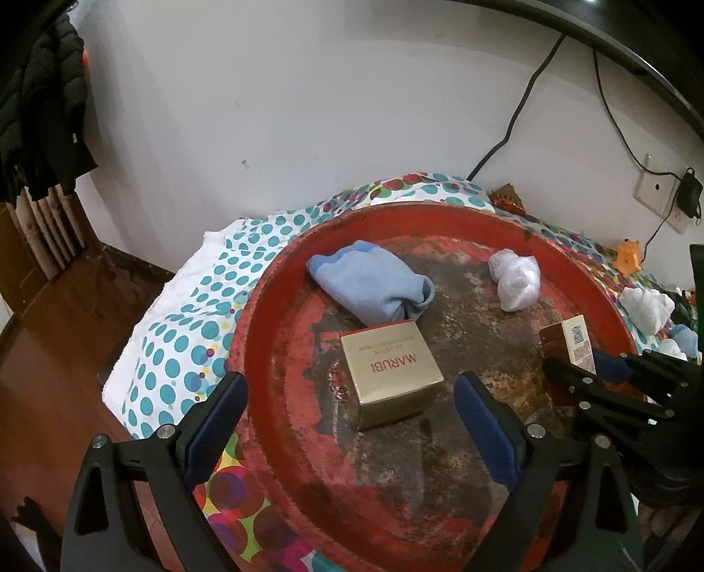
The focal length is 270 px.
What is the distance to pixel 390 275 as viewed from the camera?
0.178 meters

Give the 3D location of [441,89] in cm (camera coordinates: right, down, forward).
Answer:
(13.0, -29.8, 28.4)

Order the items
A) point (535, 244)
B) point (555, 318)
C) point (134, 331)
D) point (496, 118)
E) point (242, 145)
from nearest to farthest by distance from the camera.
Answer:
1. point (555, 318)
2. point (535, 244)
3. point (496, 118)
4. point (134, 331)
5. point (242, 145)

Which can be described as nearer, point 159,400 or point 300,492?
point 300,492

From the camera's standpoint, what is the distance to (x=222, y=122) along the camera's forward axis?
0.437 metres

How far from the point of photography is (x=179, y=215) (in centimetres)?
70.8

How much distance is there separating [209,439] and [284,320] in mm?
133

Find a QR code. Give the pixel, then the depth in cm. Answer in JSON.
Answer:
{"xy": [577, 333], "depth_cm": 13.9}

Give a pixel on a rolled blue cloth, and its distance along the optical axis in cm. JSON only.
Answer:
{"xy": [374, 286], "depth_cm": 17.6}

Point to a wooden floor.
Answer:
[57, 308]

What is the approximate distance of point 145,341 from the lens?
0.316m

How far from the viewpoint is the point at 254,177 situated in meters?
0.518

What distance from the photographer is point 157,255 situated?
0.962 m

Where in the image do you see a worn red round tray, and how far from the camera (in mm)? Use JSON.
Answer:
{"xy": [282, 281], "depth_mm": 197}

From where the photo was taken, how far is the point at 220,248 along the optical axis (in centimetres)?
50.7

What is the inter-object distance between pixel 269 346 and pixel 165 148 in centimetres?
73.0

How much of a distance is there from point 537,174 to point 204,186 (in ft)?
2.383

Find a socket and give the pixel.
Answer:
[660,189]

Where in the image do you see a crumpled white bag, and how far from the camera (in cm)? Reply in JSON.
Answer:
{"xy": [515, 279], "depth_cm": 19.2}

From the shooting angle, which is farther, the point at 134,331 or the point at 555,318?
the point at 134,331

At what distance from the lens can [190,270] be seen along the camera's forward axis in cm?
45.9

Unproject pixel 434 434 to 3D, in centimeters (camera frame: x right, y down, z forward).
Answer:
(5.1, 8.3, 14.4)

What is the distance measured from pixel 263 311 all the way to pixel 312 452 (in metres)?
0.095
